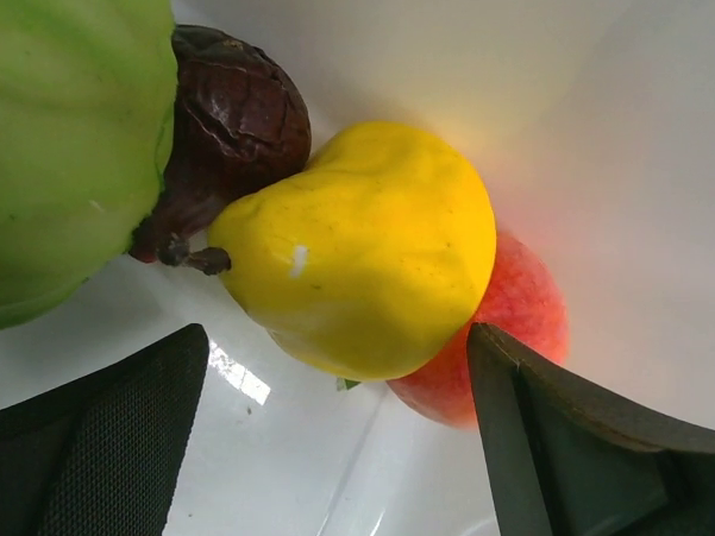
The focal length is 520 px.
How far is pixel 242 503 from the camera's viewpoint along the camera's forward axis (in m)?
0.186

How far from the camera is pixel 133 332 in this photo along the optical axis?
155 millimetres

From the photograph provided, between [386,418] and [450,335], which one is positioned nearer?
[450,335]

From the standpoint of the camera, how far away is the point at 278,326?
118mm

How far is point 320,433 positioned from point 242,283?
0.111m

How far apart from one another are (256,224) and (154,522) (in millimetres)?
68

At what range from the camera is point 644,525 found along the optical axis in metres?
0.060

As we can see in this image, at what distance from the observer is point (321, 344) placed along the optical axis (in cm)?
12.2

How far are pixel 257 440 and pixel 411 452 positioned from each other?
75 millimetres

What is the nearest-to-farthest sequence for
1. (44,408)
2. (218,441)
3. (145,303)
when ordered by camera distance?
(44,408), (145,303), (218,441)

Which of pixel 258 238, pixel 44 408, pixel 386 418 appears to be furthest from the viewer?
pixel 386 418

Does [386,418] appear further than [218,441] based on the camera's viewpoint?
Yes

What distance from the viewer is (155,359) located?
11.2cm

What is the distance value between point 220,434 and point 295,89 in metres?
0.117

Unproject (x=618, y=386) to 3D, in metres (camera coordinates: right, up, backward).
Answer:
(0.096, -0.044, -0.188)

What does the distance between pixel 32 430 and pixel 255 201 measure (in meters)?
0.059

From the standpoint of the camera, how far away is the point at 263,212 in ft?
0.359

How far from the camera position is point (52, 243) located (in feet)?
0.249

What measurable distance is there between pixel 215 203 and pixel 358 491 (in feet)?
0.494

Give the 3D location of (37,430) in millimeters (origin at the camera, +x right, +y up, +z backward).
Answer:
(-45, -23, -72)

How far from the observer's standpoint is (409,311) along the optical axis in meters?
0.120

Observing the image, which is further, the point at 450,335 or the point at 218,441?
the point at 218,441

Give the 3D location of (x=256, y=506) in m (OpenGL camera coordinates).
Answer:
(-0.038, -0.089, -0.190)
